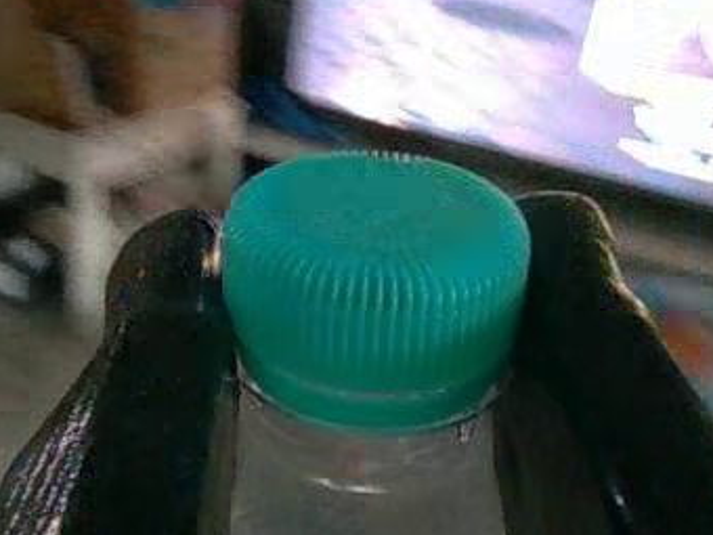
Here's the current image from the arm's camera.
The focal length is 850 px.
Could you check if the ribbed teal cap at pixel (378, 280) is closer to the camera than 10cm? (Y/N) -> Y
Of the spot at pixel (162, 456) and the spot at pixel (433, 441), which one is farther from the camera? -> the spot at pixel (433, 441)
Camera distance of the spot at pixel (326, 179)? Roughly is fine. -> 9cm
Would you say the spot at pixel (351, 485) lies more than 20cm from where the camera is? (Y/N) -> N
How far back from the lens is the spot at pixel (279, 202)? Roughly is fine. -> 8cm
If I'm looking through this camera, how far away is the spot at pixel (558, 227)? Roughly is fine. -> 9cm
